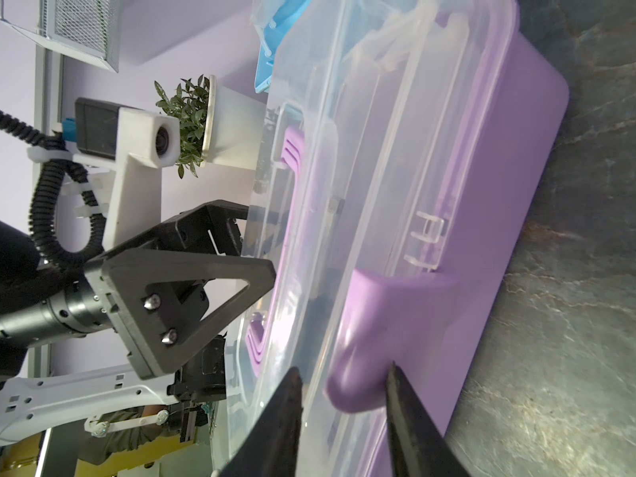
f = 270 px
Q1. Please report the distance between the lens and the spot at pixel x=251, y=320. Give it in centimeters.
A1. around 18.8 centimeters

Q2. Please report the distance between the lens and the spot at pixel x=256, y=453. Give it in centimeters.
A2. around 6.5 centimeters

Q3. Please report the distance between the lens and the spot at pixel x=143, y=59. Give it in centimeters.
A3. around 56.6 centimeters

